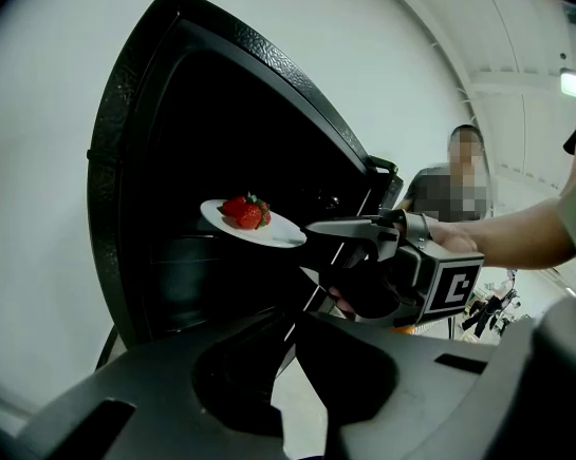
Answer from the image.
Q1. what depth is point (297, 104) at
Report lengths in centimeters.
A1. 12.1cm

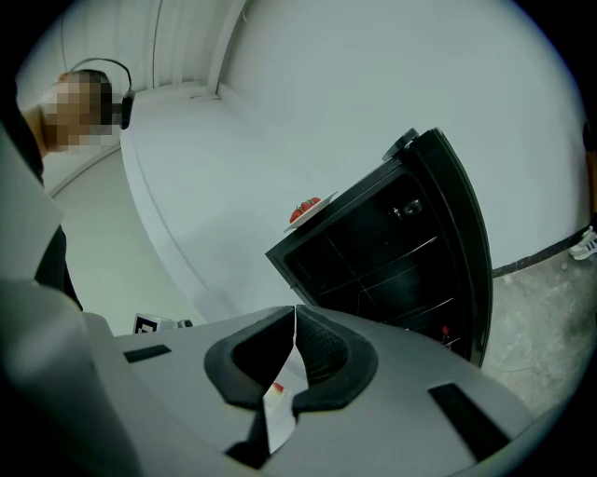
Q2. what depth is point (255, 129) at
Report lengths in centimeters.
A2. 100.2cm

